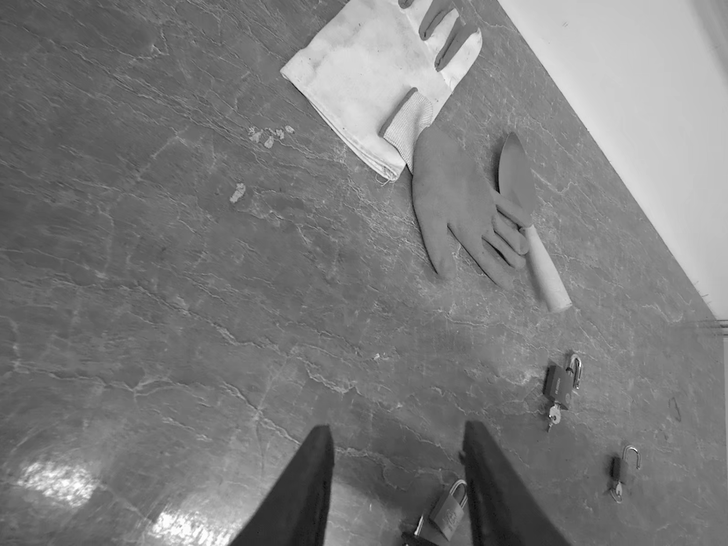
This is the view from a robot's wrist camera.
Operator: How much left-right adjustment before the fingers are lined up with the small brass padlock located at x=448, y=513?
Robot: Right 4.8 cm.
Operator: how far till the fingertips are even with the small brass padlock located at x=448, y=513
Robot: About 8.2 cm.
